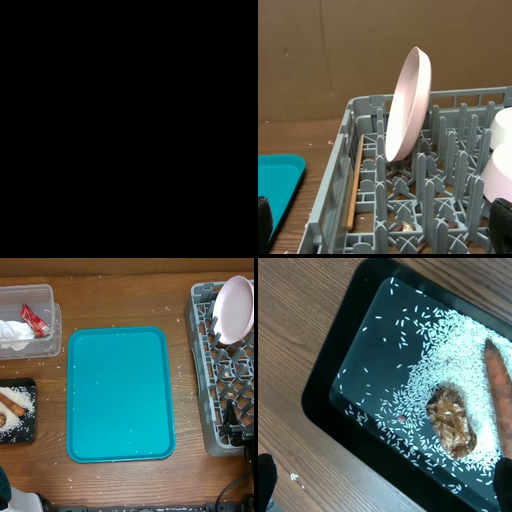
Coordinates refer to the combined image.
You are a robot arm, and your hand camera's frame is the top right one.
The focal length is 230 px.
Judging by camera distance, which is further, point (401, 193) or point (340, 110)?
point (340, 110)

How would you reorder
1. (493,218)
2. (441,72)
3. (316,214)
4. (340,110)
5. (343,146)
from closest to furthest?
(493,218)
(316,214)
(343,146)
(441,72)
(340,110)

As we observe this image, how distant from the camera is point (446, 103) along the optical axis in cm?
49.7

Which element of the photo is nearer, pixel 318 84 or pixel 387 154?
pixel 387 154

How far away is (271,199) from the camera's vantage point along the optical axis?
0.360 m

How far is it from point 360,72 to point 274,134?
271 millimetres

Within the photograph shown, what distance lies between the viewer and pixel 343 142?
1.073ft

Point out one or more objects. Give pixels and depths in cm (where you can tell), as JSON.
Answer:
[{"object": "plate", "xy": [407, 106]}, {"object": "dish rack", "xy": [332, 190], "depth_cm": 24.8}, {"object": "chopsticks", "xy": [354, 184], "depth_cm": 35.2}]

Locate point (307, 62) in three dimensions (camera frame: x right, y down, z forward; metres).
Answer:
(-0.197, -0.164, 0.576)

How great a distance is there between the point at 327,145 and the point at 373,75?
0.215m

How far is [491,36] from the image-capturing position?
1.762ft

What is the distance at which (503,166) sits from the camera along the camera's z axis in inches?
10.28

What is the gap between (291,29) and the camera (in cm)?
53.9

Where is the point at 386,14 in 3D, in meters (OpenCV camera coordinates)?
(0.004, -0.257, 0.521)

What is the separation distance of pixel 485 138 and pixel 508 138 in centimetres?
3.6

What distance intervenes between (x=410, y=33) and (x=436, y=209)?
1.324 feet

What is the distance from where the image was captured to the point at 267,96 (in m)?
0.622

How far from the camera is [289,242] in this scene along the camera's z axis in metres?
0.291
